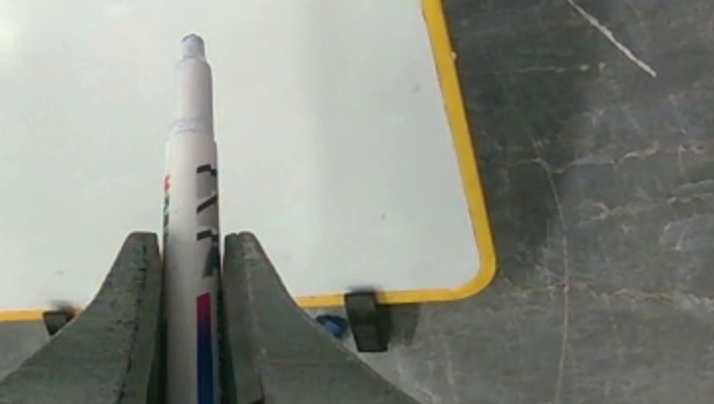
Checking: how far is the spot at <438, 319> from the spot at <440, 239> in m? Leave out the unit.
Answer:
0.064
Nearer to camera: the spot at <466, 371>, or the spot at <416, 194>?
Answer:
spot at <416, 194>
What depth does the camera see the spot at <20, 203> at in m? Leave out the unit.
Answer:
0.361
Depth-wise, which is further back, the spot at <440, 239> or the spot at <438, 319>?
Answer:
spot at <438, 319>
